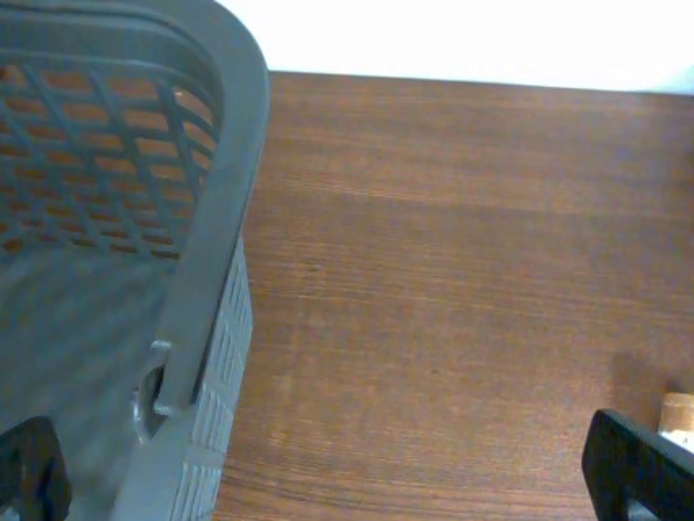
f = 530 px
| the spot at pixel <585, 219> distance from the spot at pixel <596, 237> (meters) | 0.02 |
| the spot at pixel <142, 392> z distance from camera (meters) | 0.15 |
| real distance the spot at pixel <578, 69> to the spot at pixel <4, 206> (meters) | 0.54 |
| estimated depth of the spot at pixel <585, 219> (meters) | 0.50 |
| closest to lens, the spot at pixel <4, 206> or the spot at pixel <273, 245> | spot at pixel <4, 206> |
